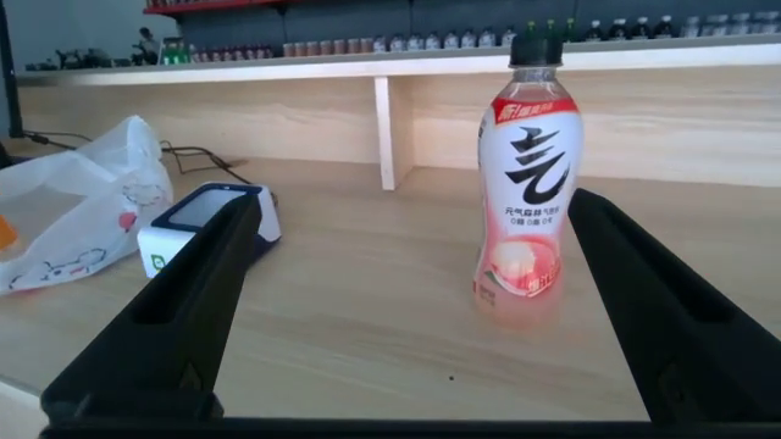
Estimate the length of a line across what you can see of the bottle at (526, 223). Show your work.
True span ≈ 19.6 cm
Opposite edges: (523, 326), (534, 39)
Apparent span = √((534 - 523)² + (326 - 39)²) = 287 px
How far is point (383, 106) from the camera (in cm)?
52.6
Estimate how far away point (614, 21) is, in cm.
182.9
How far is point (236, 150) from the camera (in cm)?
79.4
